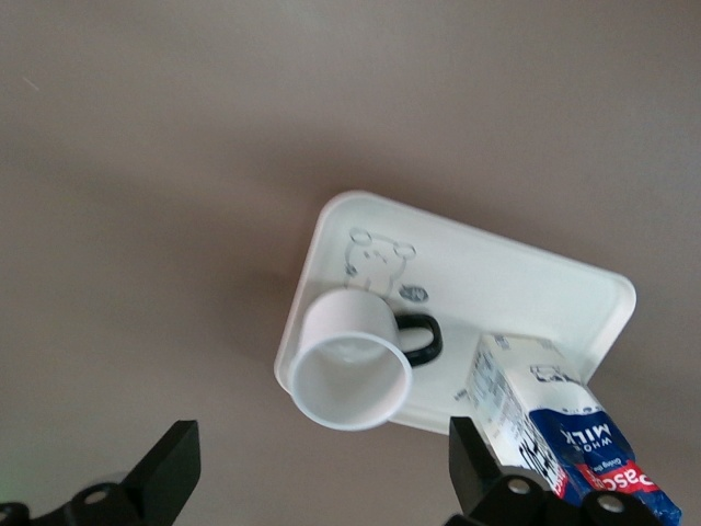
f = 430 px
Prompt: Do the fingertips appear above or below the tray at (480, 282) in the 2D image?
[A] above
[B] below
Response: [B] below

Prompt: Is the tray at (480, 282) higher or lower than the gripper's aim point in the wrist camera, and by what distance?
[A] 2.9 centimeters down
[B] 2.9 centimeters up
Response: [B] 2.9 centimeters up

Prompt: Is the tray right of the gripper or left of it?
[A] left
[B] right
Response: [B] right

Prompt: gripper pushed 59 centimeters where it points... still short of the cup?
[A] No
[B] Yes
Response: [A] No

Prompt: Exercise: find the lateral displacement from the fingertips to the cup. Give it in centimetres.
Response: 0.5 centimeters to the right.

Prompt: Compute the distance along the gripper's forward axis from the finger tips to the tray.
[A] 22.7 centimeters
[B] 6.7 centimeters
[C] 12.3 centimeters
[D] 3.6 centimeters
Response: [A] 22.7 centimeters

